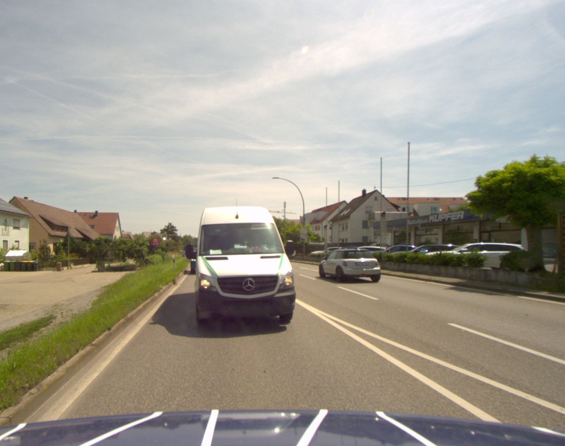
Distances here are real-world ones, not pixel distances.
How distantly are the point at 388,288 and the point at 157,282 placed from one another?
902cm

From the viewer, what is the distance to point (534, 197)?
1244cm

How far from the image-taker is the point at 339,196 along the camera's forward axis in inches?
1176

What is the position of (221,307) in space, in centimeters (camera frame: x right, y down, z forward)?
(-111, 147, 540)

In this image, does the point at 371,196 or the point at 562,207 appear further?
the point at 371,196

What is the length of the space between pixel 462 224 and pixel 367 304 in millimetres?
24771

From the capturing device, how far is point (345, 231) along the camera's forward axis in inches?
2535

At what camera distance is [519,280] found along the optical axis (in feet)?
40.1

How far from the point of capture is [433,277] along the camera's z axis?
16.4m

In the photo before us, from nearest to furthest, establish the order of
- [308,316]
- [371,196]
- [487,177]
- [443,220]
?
[308,316] < [487,177] < [443,220] < [371,196]

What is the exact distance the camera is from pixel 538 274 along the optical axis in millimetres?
12560

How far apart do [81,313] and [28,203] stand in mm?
49729

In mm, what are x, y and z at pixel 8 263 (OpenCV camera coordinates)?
(-28164, 4014, 27634)

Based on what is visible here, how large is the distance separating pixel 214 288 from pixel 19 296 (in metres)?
12.8

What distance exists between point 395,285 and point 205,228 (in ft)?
30.8

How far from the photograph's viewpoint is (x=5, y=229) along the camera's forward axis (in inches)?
1286

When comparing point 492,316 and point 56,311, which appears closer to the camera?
point 492,316

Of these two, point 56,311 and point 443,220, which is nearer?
point 56,311

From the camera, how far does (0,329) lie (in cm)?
697

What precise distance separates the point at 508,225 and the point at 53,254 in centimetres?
5383

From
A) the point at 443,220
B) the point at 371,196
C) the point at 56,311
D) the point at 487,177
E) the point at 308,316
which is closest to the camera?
the point at 308,316

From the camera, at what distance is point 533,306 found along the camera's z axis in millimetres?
9426

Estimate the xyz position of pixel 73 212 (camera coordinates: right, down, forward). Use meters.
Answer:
(-46.22, -2.68, 63.21)
